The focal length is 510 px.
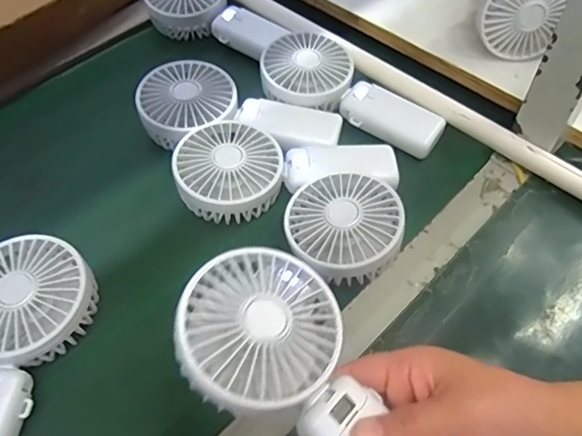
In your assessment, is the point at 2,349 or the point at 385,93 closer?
the point at 2,349

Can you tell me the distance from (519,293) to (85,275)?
31.1cm

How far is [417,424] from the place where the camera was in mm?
243

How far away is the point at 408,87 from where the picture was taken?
1.578 ft

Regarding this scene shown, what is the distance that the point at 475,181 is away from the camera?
43.5cm

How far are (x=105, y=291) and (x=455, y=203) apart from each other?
287 mm

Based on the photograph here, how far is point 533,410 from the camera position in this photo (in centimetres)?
24.7

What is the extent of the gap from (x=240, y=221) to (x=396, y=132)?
162mm

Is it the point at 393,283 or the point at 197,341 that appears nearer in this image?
the point at 197,341

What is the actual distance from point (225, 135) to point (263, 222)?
82 mm

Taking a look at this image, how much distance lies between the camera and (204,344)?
25.6cm

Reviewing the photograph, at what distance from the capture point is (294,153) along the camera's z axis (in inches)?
16.98

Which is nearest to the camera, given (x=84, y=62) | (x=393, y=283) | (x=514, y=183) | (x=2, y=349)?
(x=2, y=349)

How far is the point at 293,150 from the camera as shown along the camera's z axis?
1.416ft

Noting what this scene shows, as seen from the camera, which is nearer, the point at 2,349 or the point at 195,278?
the point at 195,278

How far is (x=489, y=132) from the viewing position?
1.451 ft

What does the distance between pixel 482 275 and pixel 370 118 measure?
174 mm

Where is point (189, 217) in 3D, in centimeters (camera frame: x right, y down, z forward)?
(-8.2, 0.0, 41.9)

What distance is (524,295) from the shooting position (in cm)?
36.3

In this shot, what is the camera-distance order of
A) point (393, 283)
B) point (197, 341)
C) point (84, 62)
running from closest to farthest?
point (197, 341) < point (393, 283) < point (84, 62)

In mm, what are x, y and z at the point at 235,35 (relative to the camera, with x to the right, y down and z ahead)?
(-57, -190, 533)

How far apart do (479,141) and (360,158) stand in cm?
11.4

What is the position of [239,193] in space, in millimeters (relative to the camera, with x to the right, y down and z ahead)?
(-40, -19, 398)
